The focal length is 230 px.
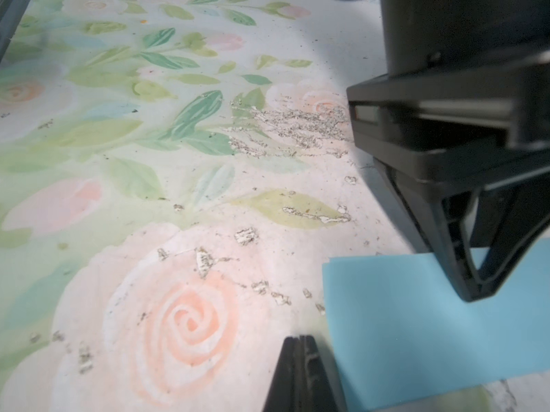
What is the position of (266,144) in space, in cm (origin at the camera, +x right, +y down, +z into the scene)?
(-0.5, -4.1, 16.7)

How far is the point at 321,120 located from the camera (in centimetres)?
18.5

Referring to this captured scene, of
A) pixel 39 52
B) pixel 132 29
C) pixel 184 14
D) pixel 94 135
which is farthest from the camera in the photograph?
pixel 184 14

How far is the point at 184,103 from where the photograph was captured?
19.0 cm

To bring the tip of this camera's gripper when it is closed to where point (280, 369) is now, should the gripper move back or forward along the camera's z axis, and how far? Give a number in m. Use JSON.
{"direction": "back", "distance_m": 0.019}

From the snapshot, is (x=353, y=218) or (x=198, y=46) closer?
(x=353, y=218)

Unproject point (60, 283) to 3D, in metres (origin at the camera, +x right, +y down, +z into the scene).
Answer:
(-0.097, 0.033, 0.112)

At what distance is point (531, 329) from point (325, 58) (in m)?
0.254

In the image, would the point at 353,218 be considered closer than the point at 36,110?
Yes

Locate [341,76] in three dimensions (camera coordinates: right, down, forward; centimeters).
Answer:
(6.6, -11.7, 22.4)

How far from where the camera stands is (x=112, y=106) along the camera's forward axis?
183mm

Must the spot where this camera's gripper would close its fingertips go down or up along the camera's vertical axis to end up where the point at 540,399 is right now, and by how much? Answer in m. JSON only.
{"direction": "down", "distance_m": 0.023}

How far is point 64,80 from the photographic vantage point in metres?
0.199

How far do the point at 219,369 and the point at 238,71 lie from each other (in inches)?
8.52

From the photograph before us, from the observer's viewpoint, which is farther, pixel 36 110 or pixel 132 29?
pixel 132 29

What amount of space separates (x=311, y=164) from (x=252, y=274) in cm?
8.0

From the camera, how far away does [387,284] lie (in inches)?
4.38

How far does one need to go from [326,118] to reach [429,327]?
5.87 inches

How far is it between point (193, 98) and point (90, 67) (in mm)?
94

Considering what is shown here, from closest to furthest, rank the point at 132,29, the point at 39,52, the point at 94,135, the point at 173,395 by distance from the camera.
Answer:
the point at 173,395, the point at 94,135, the point at 39,52, the point at 132,29

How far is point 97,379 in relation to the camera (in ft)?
0.304

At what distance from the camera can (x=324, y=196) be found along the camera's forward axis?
0.144 m

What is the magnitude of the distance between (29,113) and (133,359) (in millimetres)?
180

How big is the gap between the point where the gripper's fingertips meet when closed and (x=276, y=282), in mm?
28

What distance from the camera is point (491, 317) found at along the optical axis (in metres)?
0.103

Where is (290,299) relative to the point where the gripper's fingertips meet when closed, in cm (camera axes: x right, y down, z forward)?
(0.0, -1.2, 1.6)

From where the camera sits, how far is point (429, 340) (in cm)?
9.7
